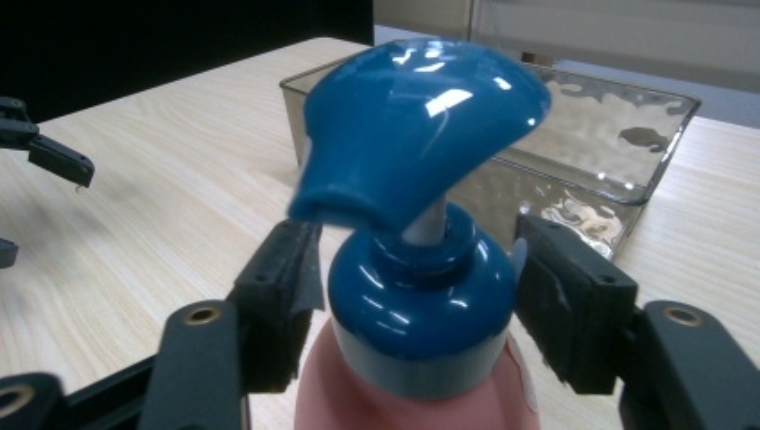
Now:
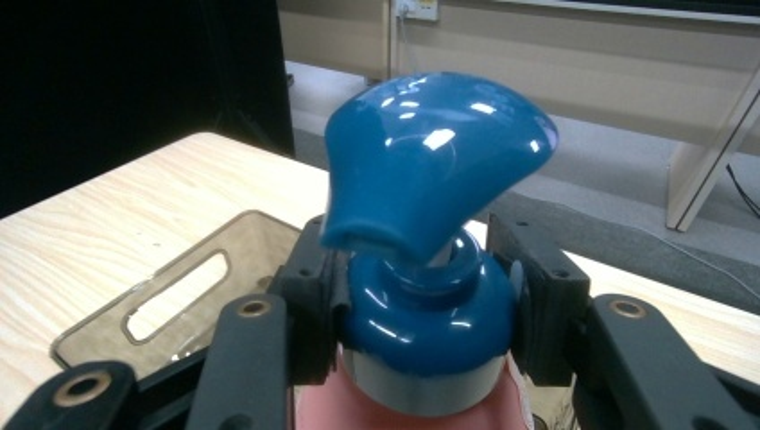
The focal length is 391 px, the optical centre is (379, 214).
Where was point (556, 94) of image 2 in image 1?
[645, 50]
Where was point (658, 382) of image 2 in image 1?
on the gripper
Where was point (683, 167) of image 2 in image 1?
out of view
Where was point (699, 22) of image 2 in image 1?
out of view
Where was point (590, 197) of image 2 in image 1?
hidden
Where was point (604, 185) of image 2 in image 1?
hidden
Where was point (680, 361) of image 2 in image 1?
on the gripper
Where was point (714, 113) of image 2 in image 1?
out of view
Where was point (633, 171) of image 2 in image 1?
hidden
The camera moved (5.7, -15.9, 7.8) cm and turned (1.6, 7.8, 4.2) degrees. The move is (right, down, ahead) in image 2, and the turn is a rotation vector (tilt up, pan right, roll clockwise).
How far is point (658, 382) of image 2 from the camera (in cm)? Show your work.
In image 1: it moves with the camera, so can't triangulate
Estimated depth ≈ 5.1 cm
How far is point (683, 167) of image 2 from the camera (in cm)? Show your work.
In image 1: out of view, so can't triangulate
Estimated depth ≈ 145.6 cm
